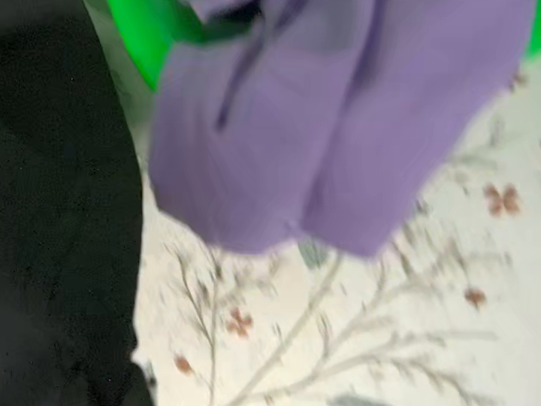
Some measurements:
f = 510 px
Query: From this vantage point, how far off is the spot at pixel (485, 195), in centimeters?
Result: Roughly 27.2 centimeters
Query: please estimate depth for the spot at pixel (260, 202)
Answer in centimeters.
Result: Roughly 15.0 centimeters
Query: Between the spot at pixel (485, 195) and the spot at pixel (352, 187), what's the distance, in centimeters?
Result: Roughly 13.1 centimeters
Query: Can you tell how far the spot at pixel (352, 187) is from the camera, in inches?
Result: Roughly 6.4 inches
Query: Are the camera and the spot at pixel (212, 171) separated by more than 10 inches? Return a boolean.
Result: False
